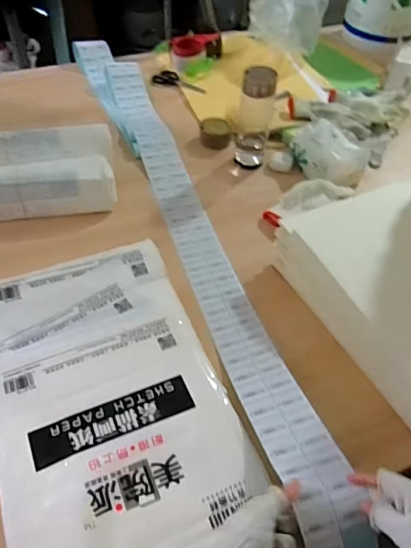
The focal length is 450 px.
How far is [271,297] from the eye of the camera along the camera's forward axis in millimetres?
711

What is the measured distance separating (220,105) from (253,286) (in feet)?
1.774

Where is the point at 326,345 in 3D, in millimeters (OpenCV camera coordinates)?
(176, 104, 647)

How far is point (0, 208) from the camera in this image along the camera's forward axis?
2.603 ft

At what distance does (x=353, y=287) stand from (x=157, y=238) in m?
0.347

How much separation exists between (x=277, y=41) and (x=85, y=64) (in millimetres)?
501

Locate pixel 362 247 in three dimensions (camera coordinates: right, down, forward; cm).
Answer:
(24.0, -4.0, 68.9)

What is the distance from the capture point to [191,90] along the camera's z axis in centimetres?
112.2

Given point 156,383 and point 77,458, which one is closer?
point 77,458

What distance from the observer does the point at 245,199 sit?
0.894m

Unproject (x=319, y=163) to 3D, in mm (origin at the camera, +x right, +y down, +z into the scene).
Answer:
(222, -214, 890)

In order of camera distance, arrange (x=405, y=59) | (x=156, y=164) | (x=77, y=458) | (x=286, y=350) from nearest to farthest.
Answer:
(x=77, y=458) → (x=286, y=350) → (x=156, y=164) → (x=405, y=59)

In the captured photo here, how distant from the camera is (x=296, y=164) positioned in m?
0.948

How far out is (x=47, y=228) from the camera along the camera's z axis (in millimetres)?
805

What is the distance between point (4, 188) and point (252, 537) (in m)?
0.665

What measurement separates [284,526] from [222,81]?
0.995 metres

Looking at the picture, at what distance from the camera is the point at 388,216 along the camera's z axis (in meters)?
0.728

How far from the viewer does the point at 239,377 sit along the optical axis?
2.025ft

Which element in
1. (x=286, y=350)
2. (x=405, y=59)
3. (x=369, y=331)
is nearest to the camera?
(x=369, y=331)

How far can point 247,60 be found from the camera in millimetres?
1185

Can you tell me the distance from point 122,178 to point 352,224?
437 mm

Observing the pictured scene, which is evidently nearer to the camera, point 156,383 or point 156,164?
point 156,383

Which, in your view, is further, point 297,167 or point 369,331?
point 297,167
